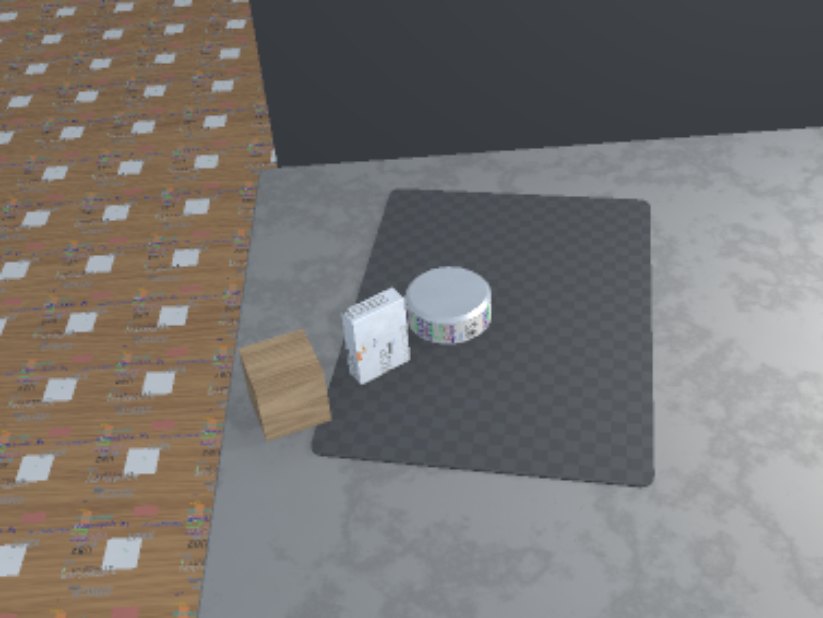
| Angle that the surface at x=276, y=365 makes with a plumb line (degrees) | 90 |
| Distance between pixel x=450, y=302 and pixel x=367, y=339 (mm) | 104 |
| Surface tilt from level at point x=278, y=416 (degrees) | 90 |
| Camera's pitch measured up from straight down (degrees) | 48 |
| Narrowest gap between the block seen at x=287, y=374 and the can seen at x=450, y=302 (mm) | 112 |
